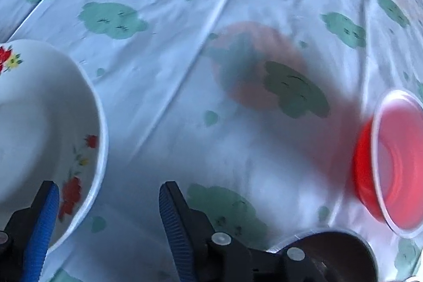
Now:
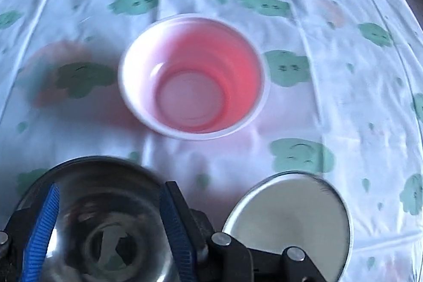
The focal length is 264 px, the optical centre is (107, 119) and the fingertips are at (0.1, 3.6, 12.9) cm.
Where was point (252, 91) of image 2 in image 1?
out of view
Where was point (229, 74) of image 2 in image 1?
[408, 165]
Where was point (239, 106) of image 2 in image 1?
[406, 202]
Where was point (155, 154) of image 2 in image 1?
[338, 216]
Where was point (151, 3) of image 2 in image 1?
[358, 40]
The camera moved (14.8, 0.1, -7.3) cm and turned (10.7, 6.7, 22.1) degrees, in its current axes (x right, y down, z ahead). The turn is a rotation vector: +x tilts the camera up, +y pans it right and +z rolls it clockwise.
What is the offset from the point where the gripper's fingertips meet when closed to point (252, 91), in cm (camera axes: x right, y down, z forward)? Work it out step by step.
Same point in image 1: out of view, so can't triangulate
Depth by eye ≈ 18.0 cm
Right of the camera ≈ 11.2 cm
Down from the camera ≈ -2.2 cm
From the fingertips = (right, down, depth) - fingertips = (11.2, -2.2, 18.0) - (0.1, 3.6, 12.9) = (11.1, -5.8, 5.1) cm
If I closed now, would that point be between the fingertips? no
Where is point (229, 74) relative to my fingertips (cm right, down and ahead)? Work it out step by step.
Same point in image 1: (408, 165)
Lens distortion: too large to triangulate
Depth by eye ≈ 21.4 cm
Right of the camera ≈ 10.9 cm
Down from the camera ≈ -4.0 cm
From the fingertips = (right, down, depth) - fingertips = (10.9, -4.0, 21.4) - (0.1, 3.6, 12.9) = (10.8, -7.6, 8.5) cm
If I closed now, would that point be between the fingertips? no
